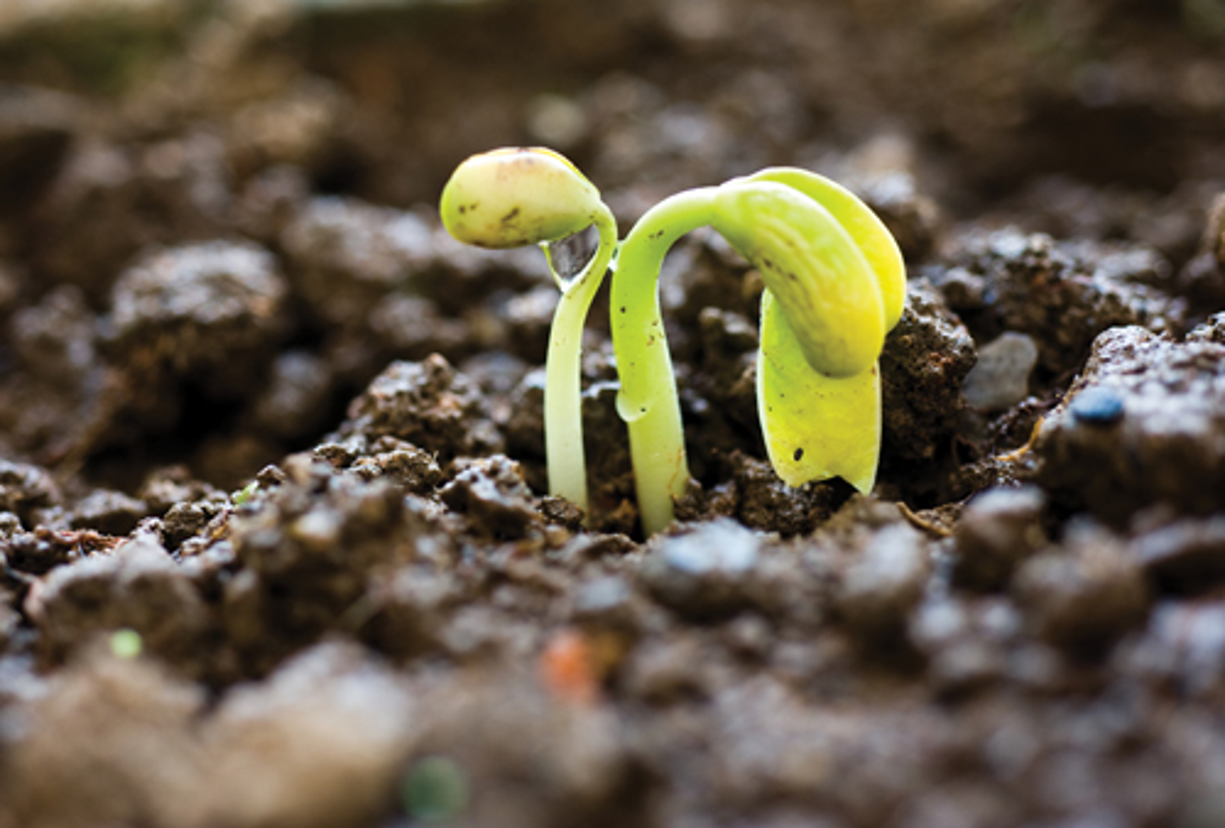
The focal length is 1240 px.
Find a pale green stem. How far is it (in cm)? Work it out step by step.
Pixel: (652, 356)
Opposite edges: (648, 535), (657, 204)
Size in the image = √((657 − 648)² + (535 − 204)²) = 331 px
Actual size ≈ 3.8 cm
Distance = focal length × actual size / size in the image = 1240 × 3.8 / 331 = 14.2 cm
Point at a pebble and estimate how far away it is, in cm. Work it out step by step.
Pixel: (704, 569)
Opposite edges: (650, 589), (760, 545)
Size in the image = √((760 − 650)² + (589 − 545)²) = 118 px
Actual size ≈ 1.1 cm
Distance = focal length × actual size / size in the image = 1240 × 1.1 / 118 = 11.6 cm
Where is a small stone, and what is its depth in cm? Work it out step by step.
Pixel: (1084, 591)
Opposite edges: (1017, 596), (1145, 586)
Size in the image = √((1145 − 1017)² + (596 − 586)²) = 128 px
Actual size ≈ 1.1 cm
Distance = focal length × actual size / size in the image = 1240 × 1.1 / 128 = 10.7 cm
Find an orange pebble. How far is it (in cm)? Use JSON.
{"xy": [572, 667], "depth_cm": 10.7}
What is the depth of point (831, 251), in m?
0.12
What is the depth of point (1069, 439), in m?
0.12
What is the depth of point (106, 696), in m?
0.10
